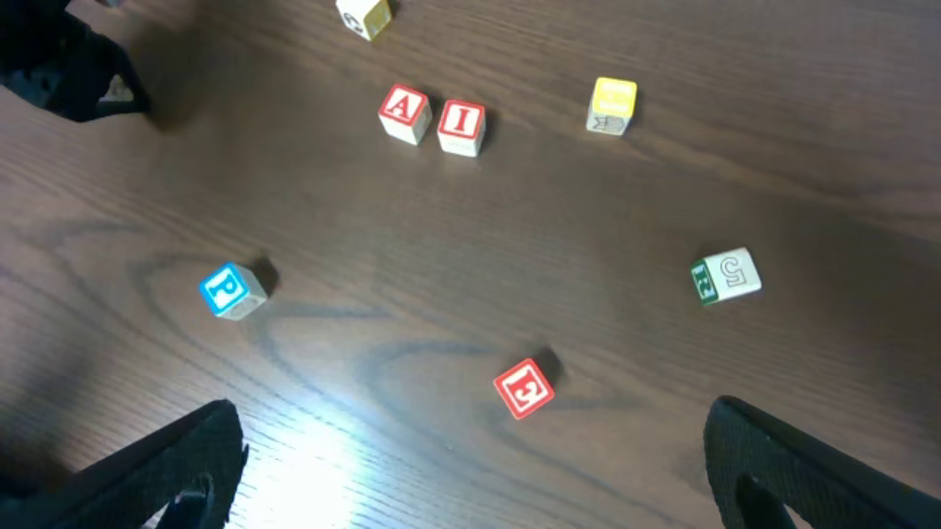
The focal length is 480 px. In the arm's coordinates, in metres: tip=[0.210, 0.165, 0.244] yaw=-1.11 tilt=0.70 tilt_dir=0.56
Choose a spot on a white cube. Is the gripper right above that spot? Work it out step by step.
White cube: at (462, 127)
Spot straight below the gripper: (497, 406)
Offset right in the picture: about -0.024 m
Offset up in the picture: about 0.203 m
Picture right, in the arm's axes = (cos(yaw), sin(yaw)) = (cos(-1.11), sin(-1.11)) = (0.445, -0.896)
Picture up, in the arm's axes = (-sin(yaw), cos(yaw)) = (0.896, 0.445)
Move = offset right * picture right + offset up * picture up = -0.024 * (0.445, -0.896) + 0.203 * (0.896, 0.445) = (0.171, 0.112) m
Target = tip + move = (0.210, 0.165) + (0.171, 0.112) = (0.381, 0.277) m
Distance to move = sqrt(0.171^2 + 0.112^2) = 0.204 m
Lined up (within 0.02 m)? 0.204 >= 0.02, so no
